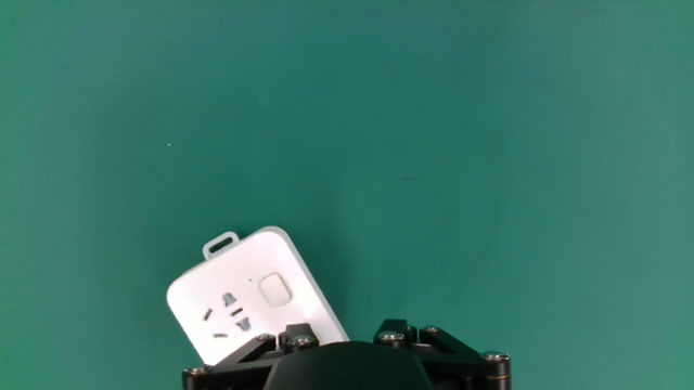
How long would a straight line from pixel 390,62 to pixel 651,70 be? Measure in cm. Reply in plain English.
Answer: Pixel 651,70 lies at a distance from pixel 390,62 of about 16.5 cm.
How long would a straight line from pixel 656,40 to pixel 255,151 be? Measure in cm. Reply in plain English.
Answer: Pixel 255,151 lies at a distance from pixel 656,40 of about 26.0 cm.
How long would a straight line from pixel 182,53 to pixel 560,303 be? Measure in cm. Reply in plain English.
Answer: Pixel 560,303 lies at a distance from pixel 182,53 of about 28.0 cm.
